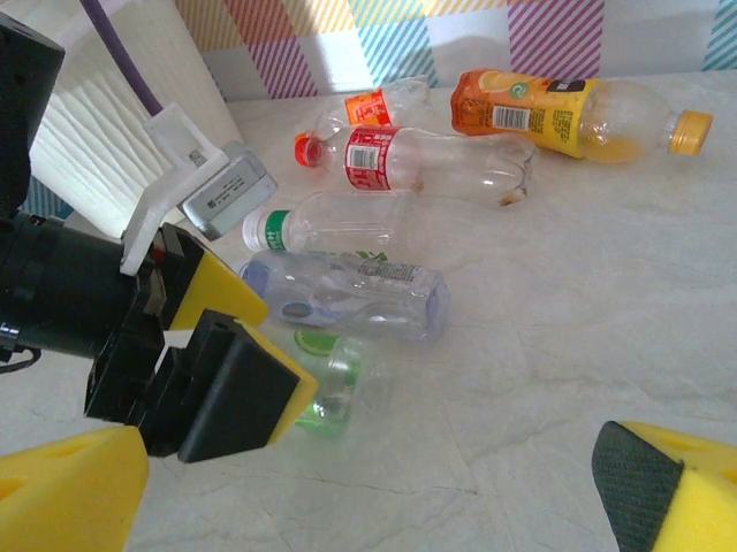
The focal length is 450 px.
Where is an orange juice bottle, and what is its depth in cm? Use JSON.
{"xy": [553, 115], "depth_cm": 36.7}
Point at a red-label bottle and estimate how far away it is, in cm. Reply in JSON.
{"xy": [403, 156], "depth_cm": 39.5}
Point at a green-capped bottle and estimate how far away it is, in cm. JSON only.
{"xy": [335, 224], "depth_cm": 35.7}
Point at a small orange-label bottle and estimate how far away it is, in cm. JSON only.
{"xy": [374, 106], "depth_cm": 45.8}
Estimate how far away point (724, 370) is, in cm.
25.7
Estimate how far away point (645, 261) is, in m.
0.315
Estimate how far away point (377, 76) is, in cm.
57.1
